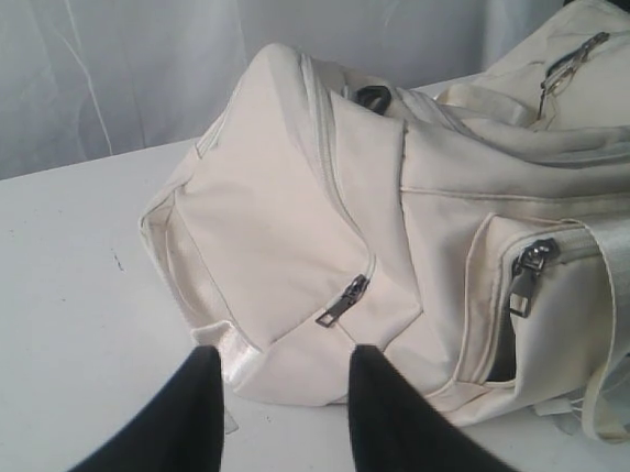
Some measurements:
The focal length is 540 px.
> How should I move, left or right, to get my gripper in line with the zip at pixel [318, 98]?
Right
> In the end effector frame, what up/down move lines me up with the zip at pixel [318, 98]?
Up 41mm
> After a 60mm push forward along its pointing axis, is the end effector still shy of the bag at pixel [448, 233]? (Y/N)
Y
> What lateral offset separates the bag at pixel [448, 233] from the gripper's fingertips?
Right 77mm
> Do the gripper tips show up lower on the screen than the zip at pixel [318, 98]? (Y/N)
Y
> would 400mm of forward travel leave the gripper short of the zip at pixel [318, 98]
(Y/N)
N
